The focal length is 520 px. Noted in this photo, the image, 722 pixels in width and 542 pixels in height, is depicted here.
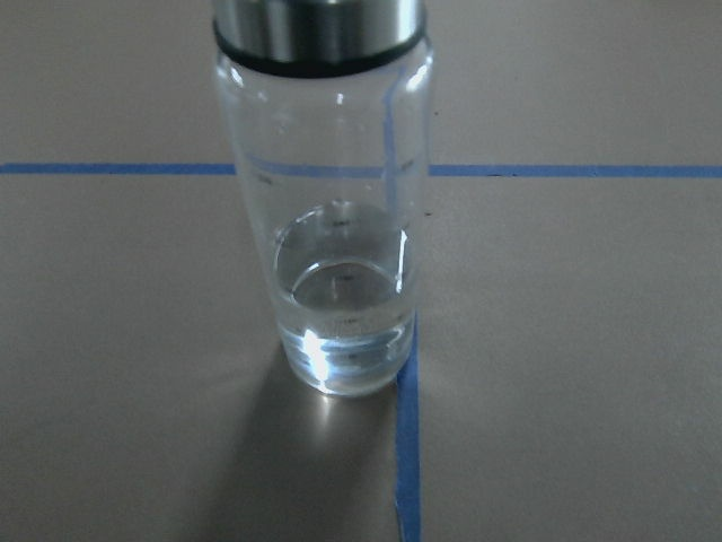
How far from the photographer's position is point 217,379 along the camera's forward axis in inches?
9.57

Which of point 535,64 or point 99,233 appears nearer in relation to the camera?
point 99,233

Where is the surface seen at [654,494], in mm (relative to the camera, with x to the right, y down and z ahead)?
(116, 89, 207)

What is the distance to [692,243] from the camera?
0.931 ft

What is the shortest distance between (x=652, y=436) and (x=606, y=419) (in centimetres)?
1.9

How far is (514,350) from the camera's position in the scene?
0.804ft

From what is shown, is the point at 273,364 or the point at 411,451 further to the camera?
the point at 273,364

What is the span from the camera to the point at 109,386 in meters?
0.241

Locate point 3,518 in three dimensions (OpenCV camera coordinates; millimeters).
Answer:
(-143, 100, 206)

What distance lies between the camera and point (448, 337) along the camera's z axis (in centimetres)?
25.0

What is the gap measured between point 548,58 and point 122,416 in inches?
14.94

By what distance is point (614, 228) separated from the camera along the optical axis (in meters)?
0.291

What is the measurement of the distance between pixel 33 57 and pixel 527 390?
1.423 feet

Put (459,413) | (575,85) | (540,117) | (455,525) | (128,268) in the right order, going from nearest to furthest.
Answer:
(455,525) < (459,413) < (128,268) < (540,117) < (575,85)

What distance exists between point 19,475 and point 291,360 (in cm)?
12.1

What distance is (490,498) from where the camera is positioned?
207mm

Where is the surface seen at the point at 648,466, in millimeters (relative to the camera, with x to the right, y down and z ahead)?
(117, 81, 213)

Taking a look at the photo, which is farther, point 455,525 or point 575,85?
point 575,85

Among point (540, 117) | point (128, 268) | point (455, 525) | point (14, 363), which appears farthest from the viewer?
point (540, 117)

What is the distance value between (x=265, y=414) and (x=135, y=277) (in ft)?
0.353

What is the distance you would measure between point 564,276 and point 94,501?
24.0 cm

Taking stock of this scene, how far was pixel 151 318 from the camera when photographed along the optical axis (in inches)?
10.33

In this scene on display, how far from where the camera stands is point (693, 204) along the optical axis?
30.1 cm
